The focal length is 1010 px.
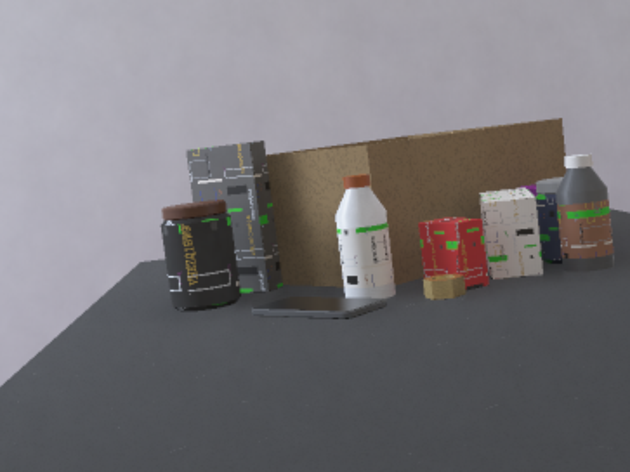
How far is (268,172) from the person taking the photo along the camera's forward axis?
1.29 meters

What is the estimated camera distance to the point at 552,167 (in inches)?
55.87

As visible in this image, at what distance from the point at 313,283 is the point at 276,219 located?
10.1cm

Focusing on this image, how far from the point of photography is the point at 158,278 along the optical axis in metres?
1.56

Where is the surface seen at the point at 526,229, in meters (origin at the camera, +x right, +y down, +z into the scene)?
(0.240, -0.007, 1.139)

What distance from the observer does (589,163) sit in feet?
3.71

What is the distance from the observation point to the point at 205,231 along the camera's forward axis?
118.0 centimetres

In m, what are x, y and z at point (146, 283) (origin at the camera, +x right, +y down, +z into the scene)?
(-0.253, 0.072, 1.516)

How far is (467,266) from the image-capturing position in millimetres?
1101

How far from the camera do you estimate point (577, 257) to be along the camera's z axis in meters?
1.13

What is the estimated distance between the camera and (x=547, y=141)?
4.631ft

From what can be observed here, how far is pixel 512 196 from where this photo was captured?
1.17m

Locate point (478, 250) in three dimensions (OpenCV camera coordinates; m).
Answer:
(0.180, 0.016, 1.108)

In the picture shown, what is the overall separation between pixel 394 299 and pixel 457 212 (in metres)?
0.22

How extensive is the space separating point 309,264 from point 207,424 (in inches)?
23.40
